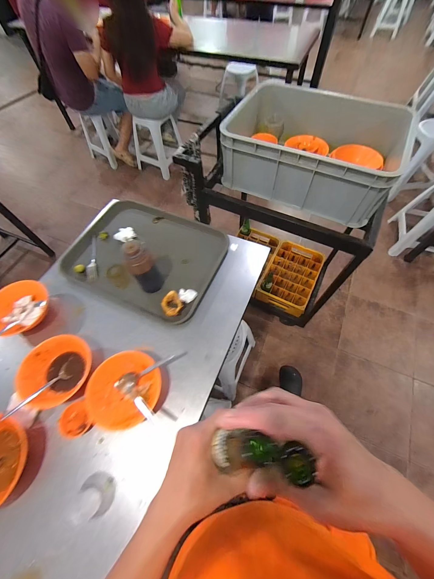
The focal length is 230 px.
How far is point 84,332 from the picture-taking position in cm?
62.8

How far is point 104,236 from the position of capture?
30.04 inches

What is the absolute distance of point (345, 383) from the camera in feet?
4.334

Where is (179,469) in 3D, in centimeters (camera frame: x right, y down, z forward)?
(-4.4, 20.8, 26.4)

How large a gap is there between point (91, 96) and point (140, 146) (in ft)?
1.684

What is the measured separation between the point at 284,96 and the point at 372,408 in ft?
5.087

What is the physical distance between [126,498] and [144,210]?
0.787 metres

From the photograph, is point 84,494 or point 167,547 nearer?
point 167,547

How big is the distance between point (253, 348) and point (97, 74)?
2465 millimetres

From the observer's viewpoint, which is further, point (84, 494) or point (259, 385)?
point (259, 385)

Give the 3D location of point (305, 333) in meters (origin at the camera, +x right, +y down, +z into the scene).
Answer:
(0.561, 0.277, 1.443)

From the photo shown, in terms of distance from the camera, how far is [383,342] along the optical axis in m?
1.417

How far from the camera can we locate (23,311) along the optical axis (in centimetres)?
64.2

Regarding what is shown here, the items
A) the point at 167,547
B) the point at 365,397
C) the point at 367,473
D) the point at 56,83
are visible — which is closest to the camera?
the point at 367,473

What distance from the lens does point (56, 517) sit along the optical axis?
0.443 metres

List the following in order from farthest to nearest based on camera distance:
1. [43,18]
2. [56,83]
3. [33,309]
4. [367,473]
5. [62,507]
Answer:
[56,83] → [43,18] → [33,309] → [62,507] → [367,473]

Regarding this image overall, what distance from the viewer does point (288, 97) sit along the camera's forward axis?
2.825ft

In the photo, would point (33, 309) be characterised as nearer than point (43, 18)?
Yes

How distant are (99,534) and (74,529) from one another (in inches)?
1.89

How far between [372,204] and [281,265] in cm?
75.4

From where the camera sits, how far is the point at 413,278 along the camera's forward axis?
1.620 meters

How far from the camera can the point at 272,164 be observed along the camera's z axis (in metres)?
0.697

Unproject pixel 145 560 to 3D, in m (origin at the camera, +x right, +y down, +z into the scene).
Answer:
(-0.073, 0.279, 0.236)
